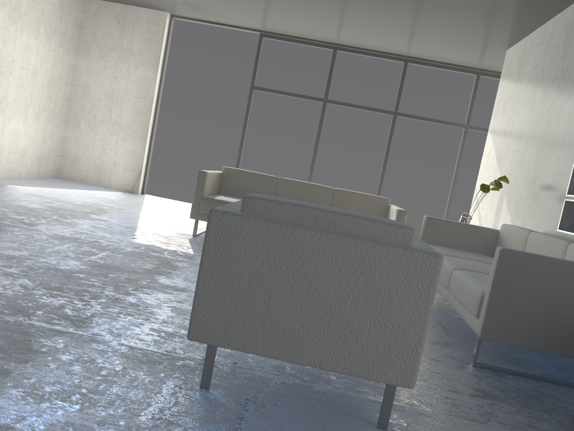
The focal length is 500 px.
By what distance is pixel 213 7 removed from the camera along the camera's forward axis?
239 inches

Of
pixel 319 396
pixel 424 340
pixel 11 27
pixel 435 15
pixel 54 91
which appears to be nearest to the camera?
pixel 424 340

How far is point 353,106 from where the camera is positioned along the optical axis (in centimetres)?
674

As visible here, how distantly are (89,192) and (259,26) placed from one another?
3042mm

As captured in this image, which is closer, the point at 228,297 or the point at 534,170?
the point at 228,297

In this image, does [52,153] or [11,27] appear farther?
[52,153]

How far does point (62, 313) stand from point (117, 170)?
5172 millimetres

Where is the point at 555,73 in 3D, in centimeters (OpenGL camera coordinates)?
(222, 117, -411)

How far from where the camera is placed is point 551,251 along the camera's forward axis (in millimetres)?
3051

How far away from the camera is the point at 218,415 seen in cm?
150

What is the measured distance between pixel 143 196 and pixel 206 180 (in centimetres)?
266

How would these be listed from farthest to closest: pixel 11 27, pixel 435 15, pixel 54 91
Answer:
1. pixel 54 91
2. pixel 11 27
3. pixel 435 15

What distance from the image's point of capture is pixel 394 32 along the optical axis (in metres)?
5.70

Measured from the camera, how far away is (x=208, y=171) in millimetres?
4563

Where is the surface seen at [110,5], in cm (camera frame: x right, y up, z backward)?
(-240, 284, -675)

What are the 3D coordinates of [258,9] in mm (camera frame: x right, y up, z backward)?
(-338, 2406, -5822)

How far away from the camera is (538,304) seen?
229 cm

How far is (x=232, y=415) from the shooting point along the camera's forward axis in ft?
4.96

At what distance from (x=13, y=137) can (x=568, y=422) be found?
20.1 feet

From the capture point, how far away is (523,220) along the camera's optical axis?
4157 mm

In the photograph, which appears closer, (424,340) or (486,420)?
(424,340)

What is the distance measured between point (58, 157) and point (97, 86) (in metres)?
1.14

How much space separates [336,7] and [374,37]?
3.29 ft
